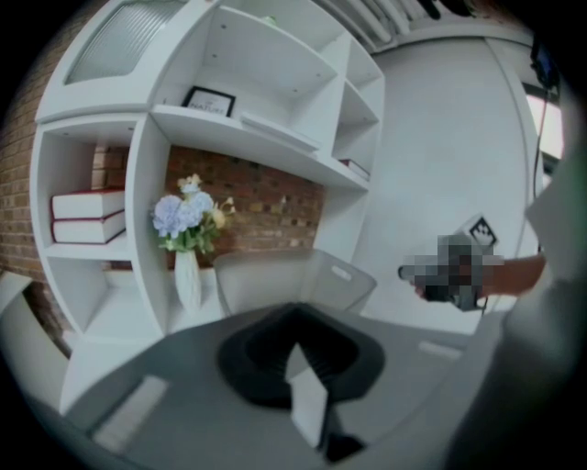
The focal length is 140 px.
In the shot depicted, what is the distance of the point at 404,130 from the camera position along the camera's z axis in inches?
24.30

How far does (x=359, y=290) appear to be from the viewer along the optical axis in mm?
370

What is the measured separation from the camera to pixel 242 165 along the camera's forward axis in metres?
0.500

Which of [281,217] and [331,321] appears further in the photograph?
[281,217]

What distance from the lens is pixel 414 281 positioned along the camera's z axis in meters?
0.186

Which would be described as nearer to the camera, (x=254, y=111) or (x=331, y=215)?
(x=254, y=111)

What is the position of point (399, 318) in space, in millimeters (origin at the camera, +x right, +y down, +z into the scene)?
(666, 533, 676)

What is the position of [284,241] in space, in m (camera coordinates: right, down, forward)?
(-0.054, 0.035, 0.741)

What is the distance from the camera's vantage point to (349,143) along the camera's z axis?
22.33 inches

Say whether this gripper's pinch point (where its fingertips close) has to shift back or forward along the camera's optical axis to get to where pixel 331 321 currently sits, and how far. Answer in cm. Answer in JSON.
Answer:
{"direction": "back", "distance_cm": 3.8}

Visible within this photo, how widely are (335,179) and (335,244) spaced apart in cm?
31.8

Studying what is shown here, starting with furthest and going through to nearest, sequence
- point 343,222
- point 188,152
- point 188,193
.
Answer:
point 343,222, point 188,152, point 188,193

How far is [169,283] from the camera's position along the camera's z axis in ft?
1.289

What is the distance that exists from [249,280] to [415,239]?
86.8 centimetres

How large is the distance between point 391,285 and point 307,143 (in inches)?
36.12

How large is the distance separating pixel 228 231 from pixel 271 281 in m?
0.291

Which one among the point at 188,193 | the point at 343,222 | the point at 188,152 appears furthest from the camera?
the point at 343,222

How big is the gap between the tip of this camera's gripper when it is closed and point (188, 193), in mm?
288

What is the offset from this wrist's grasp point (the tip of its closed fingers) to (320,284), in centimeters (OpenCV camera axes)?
(8.7, 12.7, 38.1)

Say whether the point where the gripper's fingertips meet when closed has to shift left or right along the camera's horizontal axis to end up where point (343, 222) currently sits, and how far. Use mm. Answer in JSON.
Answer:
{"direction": "right", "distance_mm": 224}

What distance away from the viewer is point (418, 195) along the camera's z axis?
0.615 meters

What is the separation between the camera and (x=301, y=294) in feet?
1.744

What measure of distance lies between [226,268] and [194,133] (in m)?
0.327

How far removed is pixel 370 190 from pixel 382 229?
1.316ft

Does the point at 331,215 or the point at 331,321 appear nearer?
the point at 331,321

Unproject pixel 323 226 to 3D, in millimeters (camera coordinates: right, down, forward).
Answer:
(154, -49, 734)

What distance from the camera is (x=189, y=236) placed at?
0.280 m
